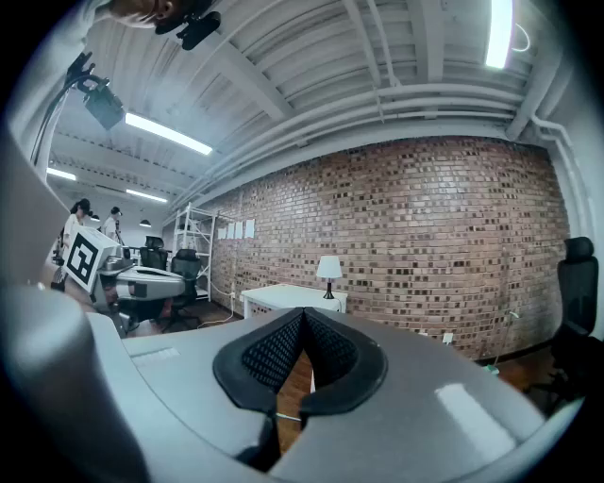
- depth margin the surface at (192, 188) over the surface at (381, 276): 1.9 m
- the surface at (387, 280) observed depth: 1.1 m
- proximity winner the surface at (185, 174) vs the surface at (306, 276): The surface at (306, 276)
- nearer item, the surface at (226, 132) vs the surface at (360, 268): The surface at (360, 268)
- distance between the surface at (226, 132) and the surface at (381, 276): 3.0 m
- measured distance the surface at (185, 174) to the surface at (360, 268): 4.4 m
- spatial distance the surface at (387, 280) to the surface at (192, 188): 4.4 m
